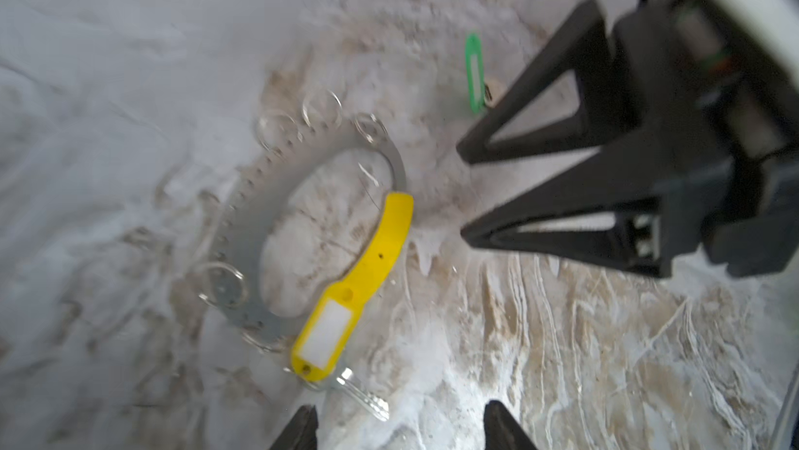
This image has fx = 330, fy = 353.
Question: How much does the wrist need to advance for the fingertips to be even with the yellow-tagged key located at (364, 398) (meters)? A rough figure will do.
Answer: 0.06 meters.

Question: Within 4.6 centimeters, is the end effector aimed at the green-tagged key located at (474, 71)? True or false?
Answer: False.

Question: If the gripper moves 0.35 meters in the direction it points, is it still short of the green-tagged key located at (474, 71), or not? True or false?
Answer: False.

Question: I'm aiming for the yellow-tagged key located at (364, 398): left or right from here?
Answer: Left.

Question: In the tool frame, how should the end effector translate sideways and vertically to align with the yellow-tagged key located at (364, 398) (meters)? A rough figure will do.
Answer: 0.02 meters to the left, 0.06 meters down.

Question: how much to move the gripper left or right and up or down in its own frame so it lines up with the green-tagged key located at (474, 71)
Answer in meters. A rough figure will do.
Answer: 0.06 meters to the right, 0.08 meters up.

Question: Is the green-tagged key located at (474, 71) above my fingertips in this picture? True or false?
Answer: True.

